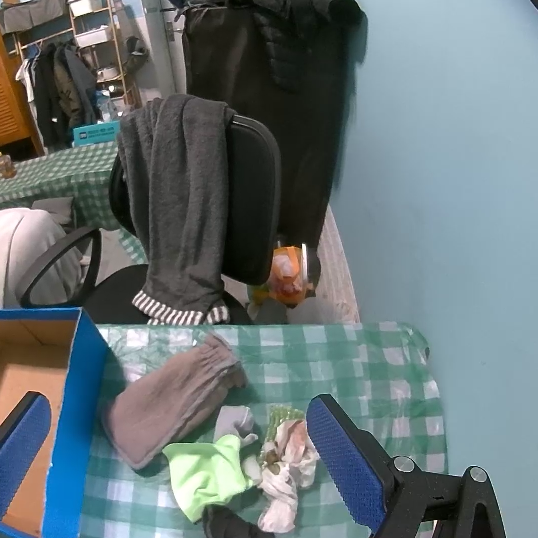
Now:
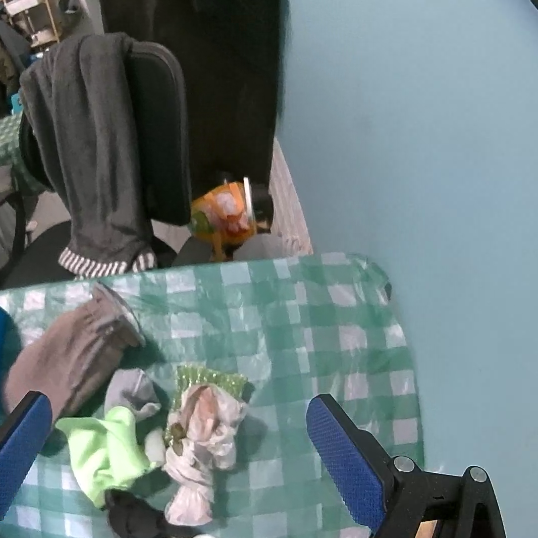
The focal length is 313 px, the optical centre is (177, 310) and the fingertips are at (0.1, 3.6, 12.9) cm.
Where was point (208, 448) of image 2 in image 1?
[299, 468]
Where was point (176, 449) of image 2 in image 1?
[273, 470]
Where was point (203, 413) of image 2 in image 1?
[296, 441]
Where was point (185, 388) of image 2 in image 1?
[278, 422]
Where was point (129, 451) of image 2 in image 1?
[236, 471]
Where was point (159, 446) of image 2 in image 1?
[256, 468]
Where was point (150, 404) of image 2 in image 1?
[251, 434]
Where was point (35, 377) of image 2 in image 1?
[147, 406]
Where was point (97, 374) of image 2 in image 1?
[207, 408]
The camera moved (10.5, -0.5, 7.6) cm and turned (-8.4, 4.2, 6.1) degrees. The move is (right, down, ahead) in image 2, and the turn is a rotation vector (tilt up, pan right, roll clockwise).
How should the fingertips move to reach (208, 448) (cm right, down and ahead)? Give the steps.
Match in image 1: (299, 468)
Lens distortion: too large to triangulate
Estimated depth ≈ 26.3 cm
Right of the camera ≈ 2.8 cm
Down from the camera ≈ 12.5 cm
Offset = (right, down, depth) - fingertips = (2.8, 12.5, 26.3) - (0.1, 3.6, 12.9) = (2.7, 8.9, 13.4) cm
Would closing now pinch that exact spot? no
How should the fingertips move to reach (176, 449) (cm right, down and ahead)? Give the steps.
Match in image 1: (273, 470)
Lens distortion: too large to triangulate
Estimated depth ≈ 27.4 cm
Right of the camera ≈ -0.1 cm
Down from the camera ≈ 13.1 cm
Offset = (right, down, depth) - fingertips = (-0.1, 13.1, 27.4) - (0.1, 3.6, 12.9) = (-0.2, 9.5, 14.5) cm
Would closing now pinch that exact spot? no
